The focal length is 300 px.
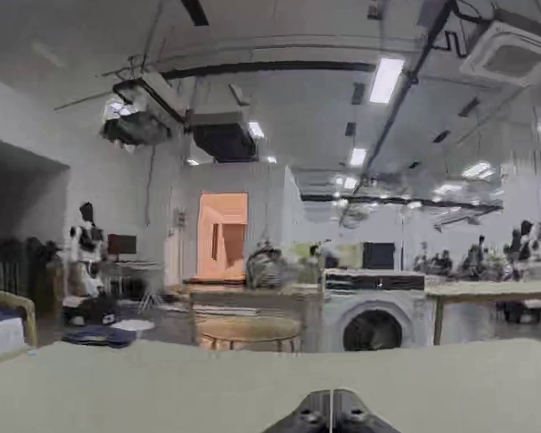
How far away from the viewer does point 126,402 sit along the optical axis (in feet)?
1.96

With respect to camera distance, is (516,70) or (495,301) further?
(516,70)

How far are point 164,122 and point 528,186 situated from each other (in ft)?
26.80

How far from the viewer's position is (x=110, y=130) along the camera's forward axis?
18.486ft

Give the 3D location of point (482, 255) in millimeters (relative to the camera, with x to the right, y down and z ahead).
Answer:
(4691, 763, 5544)

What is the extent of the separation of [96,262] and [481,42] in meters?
5.29

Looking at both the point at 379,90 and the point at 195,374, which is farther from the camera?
the point at 379,90

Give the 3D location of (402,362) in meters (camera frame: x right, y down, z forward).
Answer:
(0.444, 0.499, 0.881)

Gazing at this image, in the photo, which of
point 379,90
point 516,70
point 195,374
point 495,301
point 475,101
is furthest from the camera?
point 475,101

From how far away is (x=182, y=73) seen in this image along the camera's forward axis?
14.612 ft

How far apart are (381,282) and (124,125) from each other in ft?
18.84

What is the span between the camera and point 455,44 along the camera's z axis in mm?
3122

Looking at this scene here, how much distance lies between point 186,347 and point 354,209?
25.031ft

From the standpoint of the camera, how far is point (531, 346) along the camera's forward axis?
0.82 metres

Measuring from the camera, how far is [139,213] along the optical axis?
6358mm

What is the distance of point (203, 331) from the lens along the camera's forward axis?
75.08 inches

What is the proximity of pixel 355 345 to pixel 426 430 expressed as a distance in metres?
1.17

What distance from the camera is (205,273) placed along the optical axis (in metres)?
6.88

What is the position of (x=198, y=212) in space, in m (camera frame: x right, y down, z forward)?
(-1.693, -0.124, 7.080)

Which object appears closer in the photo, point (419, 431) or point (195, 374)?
point (419, 431)

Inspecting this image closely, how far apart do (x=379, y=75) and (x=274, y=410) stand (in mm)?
4217

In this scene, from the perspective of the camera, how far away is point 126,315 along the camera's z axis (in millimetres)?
4195

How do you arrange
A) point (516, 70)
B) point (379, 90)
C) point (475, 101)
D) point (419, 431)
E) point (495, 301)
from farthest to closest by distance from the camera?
point (475, 101), point (379, 90), point (516, 70), point (495, 301), point (419, 431)
